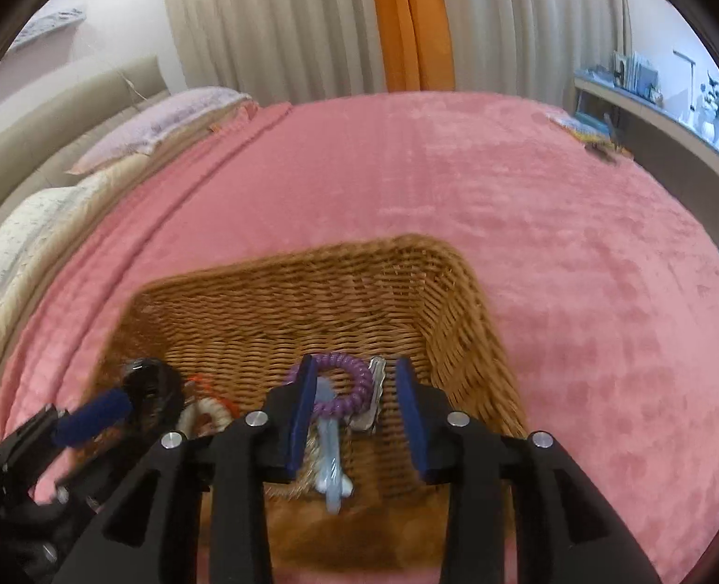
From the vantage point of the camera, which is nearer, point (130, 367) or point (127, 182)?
point (130, 367)

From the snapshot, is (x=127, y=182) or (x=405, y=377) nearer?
(x=405, y=377)

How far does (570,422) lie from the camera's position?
0.139 m

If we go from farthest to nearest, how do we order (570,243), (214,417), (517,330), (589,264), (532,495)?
(570,243), (589,264), (517,330), (214,417), (532,495)

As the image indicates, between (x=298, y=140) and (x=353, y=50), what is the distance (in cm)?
123.9

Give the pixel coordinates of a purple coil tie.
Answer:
(358,378)

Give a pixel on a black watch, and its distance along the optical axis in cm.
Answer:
(149, 380), 16.5 cm

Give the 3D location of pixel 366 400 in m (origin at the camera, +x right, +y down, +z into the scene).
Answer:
(0.004, 0.062, 0.158)

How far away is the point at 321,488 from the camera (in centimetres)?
12.7

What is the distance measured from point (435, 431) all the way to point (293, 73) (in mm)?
1980

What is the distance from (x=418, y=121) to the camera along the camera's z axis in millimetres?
608

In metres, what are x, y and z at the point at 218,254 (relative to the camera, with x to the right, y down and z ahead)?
(-0.175, -0.048, 0.326)

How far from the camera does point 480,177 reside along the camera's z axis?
0.365 meters

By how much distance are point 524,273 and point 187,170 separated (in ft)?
2.544

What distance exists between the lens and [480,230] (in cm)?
28.1

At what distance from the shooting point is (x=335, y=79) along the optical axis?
1408 mm

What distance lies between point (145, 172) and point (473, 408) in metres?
0.862

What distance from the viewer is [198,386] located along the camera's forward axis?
0.185m

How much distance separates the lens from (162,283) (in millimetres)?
211

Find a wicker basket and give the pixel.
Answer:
(457, 291)

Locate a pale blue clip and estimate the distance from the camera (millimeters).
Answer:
(331,459), 138 millimeters
